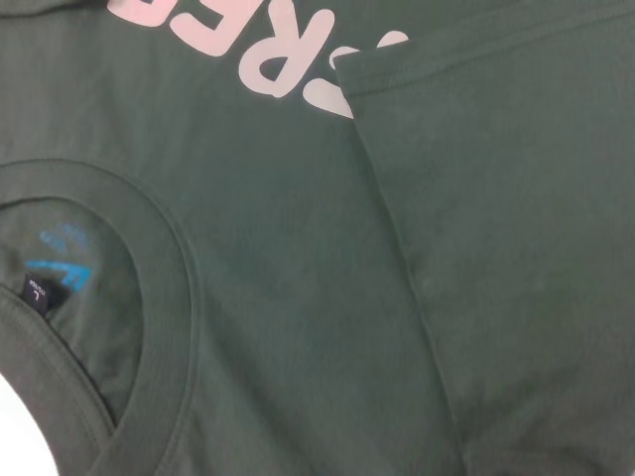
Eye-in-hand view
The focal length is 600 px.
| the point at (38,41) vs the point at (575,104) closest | the point at (575,104) |
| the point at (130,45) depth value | 305 millimetres |
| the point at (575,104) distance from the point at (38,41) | 266 millimetres |
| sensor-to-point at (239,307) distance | 248 millimetres |
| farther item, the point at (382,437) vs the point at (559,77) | the point at (559,77) |
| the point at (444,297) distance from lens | 234 millimetres |
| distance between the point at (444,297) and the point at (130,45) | 201 millimetres |
